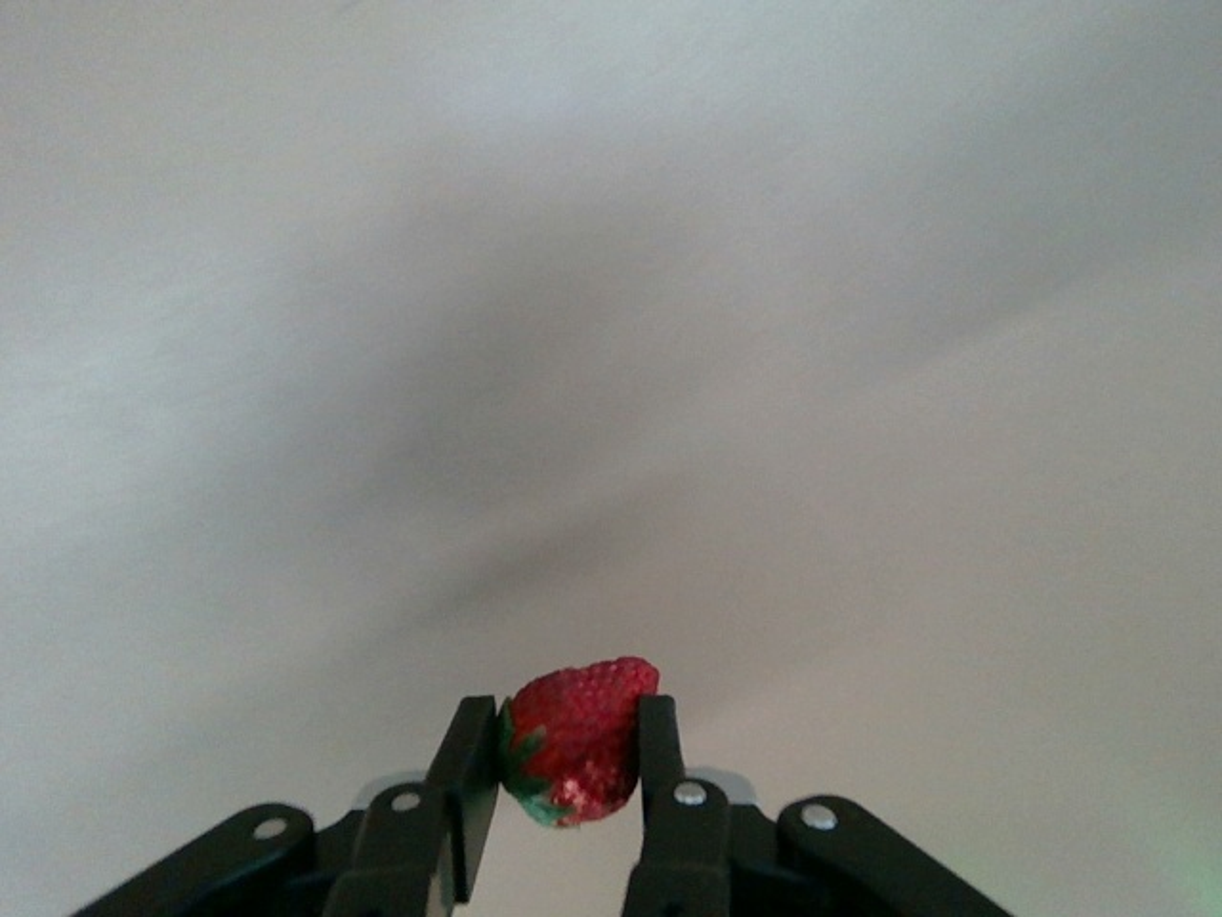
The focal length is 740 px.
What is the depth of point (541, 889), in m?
0.408
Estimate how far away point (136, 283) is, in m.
0.270
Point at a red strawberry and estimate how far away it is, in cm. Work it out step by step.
Location: (569, 725)
Opposite edges: (578, 669), (578, 822)
Span in the image = 822 - 669 = 153 px
Physical span ≈ 2.9 cm
Depth = focal length · physical span / span in the image = 740 · 2.9 / 153 = 14.0 cm
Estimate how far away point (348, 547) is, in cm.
31.8
